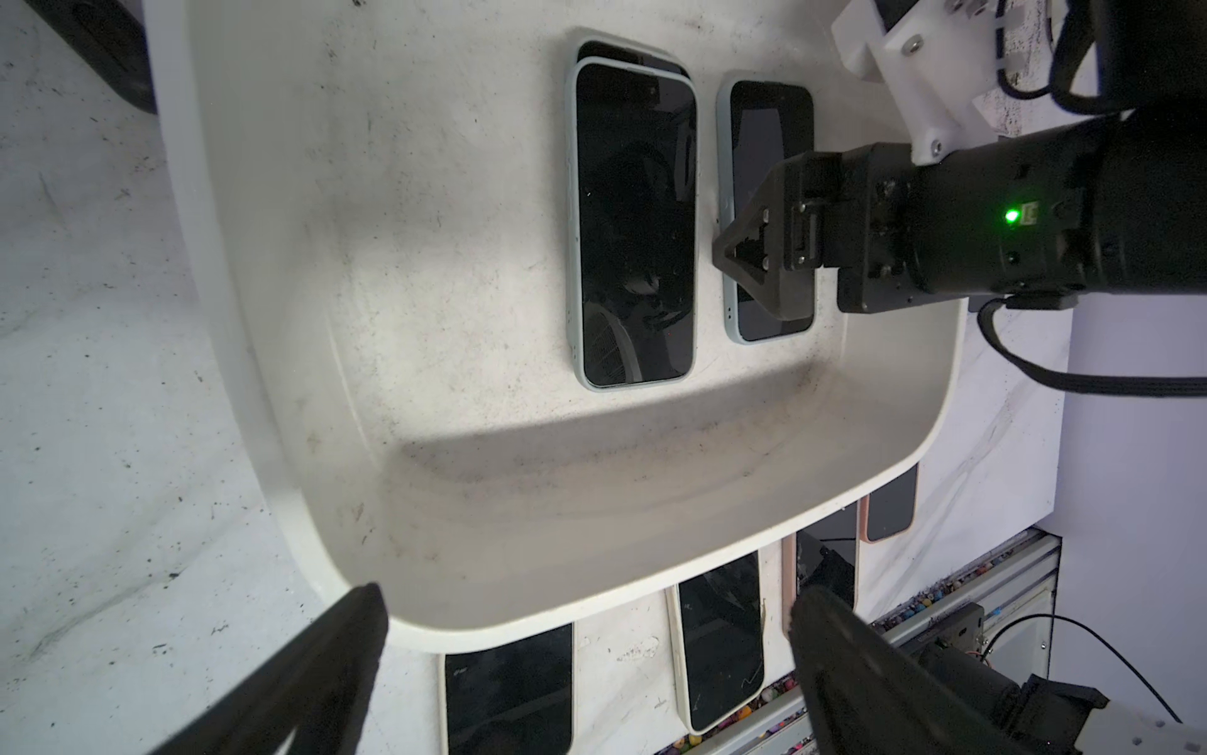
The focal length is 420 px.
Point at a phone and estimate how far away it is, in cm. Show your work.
Position in the image: (505, 687)
Opposite edges: (440, 689), (572, 689)
Apparent size = 572 − 440 = 132 px
True size ≈ 7.8 cm
Distance from the camera = focal length × true size / apparent size = 420 × 7.8 / 132 = 24.8 cm
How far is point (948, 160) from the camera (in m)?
0.181
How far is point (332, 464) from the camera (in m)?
0.151
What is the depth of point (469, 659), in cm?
22.7
